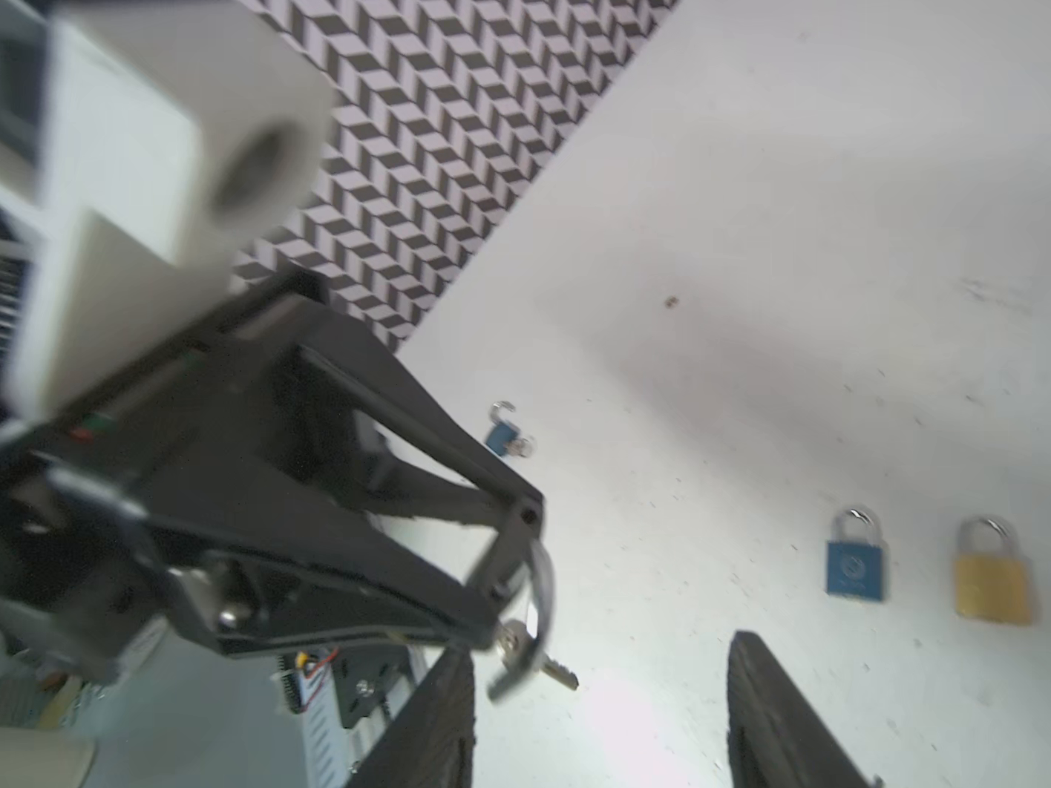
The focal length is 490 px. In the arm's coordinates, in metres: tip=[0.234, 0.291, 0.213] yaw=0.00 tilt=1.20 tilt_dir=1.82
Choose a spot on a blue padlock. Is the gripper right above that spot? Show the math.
Blue padlock: pixel (856, 558)
Spot straight below the gripper: (813, 746)
Error right in the picture: about 0.042 m
Error up in the picture: about 0.070 m
Picture right, in the arm's axes = (cos(yaw), sin(yaw)) = (cos(0.00), sin(0.00)) = (1.000, 0.000)
Picture up, in the arm's axes = (-sin(yaw), cos(yaw)) = (0.000, 1.000)
Move = error right * picture right + error up * picture up = 0.042 * (1.000, 0.000) + 0.070 * (0.000, 1.000) = (0.042, 0.070) m
Target = tip + move = (0.234, 0.291) + (0.042, 0.070) = (0.276, 0.361) m
Distance to move = sqrt(0.042^2 + 0.070^2) = 0.082 m
Lined up (within 0.02 m)? 0.082 >= 0.02, so no
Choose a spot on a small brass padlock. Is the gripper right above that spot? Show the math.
Small brass padlock: pixel (990, 576)
Spot straight below the gripper: (813, 746)
Error right in the picture: about 0.090 m
Error up in the picture: about 0.052 m
Picture right, in the arm's axes = (cos(yaw), sin(yaw)) = (cos(0.00), sin(0.00)) = (1.000, 0.000)
Picture up, in the arm's axes = (-sin(yaw), cos(yaw)) = (0.000, 1.000)
Move = error right * picture right + error up * picture up = 0.090 * (1.000, 0.000) + 0.052 * (0.000, 1.000) = (0.090, 0.052) m
Target = tip + move = (0.234, 0.291) + (0.090, 0.052) = (0.324, 0.343) m
Distance to move = sqrt(0.090^2 + 0.052^2) = 0.104 m
Lined up (within 0.02 m)? 0.104 >= 0.02, so no
